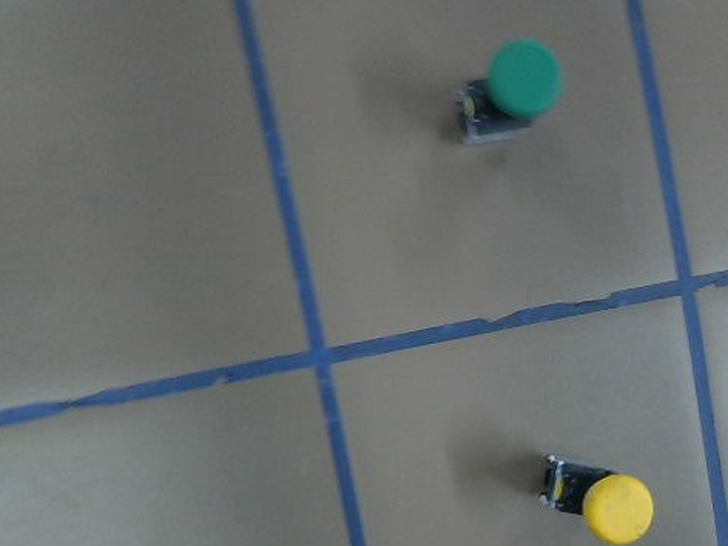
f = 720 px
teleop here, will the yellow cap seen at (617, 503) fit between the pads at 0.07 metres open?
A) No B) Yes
B)
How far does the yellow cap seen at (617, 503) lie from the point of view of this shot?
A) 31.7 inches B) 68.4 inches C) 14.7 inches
C)
